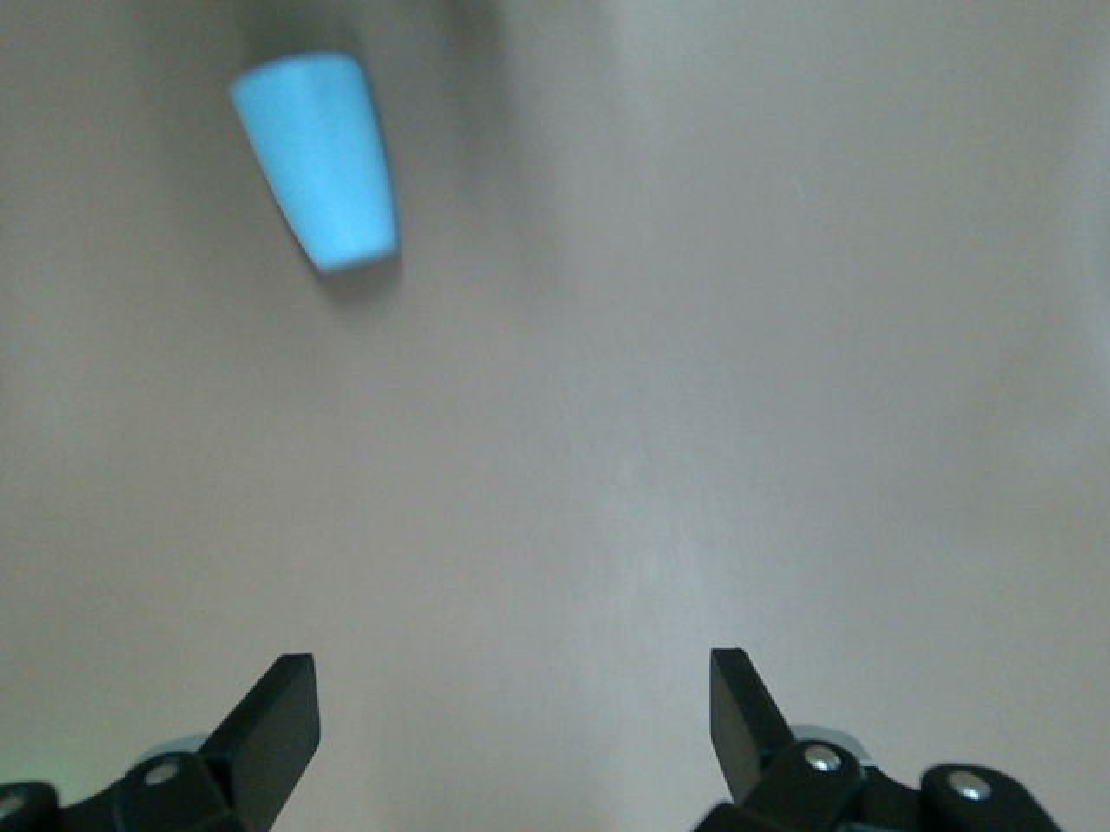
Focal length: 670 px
> How wide is the light-blue cup at (306, 111), so I know how far to open the claw (cm)? Digits only.
7.0
> How far does the light-blue cup at (306, 111) lie from the point of view of this shot (cm)? Digits only.
37.5
